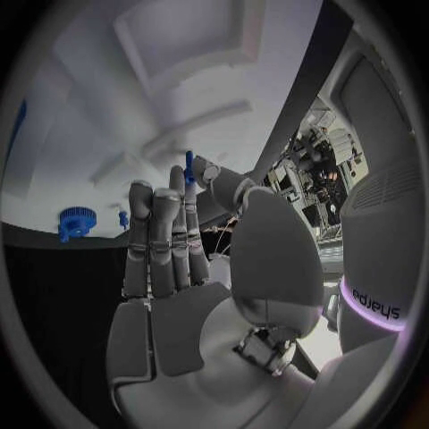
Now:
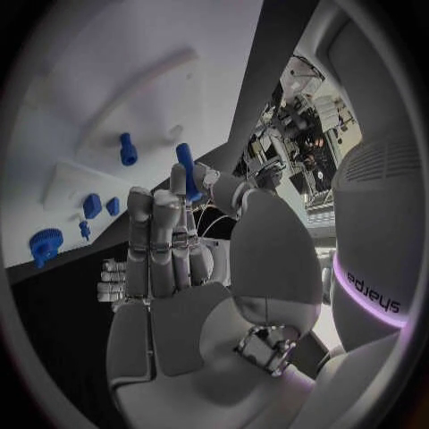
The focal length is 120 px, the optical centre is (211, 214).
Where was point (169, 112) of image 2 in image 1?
[222, 140]
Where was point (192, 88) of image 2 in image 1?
[241, 127]
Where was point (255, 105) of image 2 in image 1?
[279, 142]
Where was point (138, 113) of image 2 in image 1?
[203, 136]
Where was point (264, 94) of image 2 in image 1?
[287, 134]
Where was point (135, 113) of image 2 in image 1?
[201, 135]
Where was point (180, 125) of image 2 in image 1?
[225, 152]
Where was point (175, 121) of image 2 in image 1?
[223, 148]
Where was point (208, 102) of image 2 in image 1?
[248, 138]
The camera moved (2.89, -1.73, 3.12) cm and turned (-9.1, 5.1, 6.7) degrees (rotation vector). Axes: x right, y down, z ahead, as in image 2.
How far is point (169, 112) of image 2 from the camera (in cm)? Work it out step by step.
Match in image 1: (222, 140)
Lens distortion: too large to triangulate
Depth ≈ 8.6 cm
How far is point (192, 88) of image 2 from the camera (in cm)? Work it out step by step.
Match in image 1: (241, 127)
Lens distortion: too large to triangulate
Depth ≈ 7.7 cm
